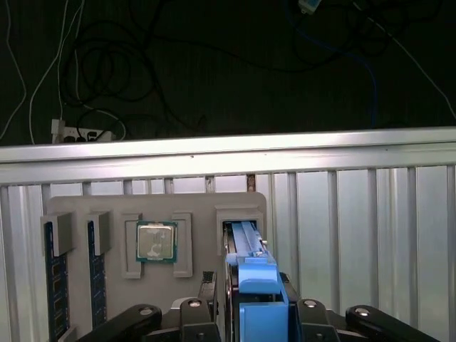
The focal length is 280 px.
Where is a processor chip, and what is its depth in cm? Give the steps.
Pixel: (156, 241)
Endpoints: (136, 241), (176, 241)
Span in pixels = 176 - 136 = 40 px
Actual span ≈ 3.6 cm
Depth = focal length · actual span / span in pixels = 280 · 3.6 / 40 = 25.2 cm
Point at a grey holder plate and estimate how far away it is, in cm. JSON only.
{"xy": [192, 207], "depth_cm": 26.9}
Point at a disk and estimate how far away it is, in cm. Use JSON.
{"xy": [245, 246], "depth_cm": 17.2}
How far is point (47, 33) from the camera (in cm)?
109.3
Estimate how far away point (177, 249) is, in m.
0.259
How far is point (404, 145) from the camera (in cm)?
27.8
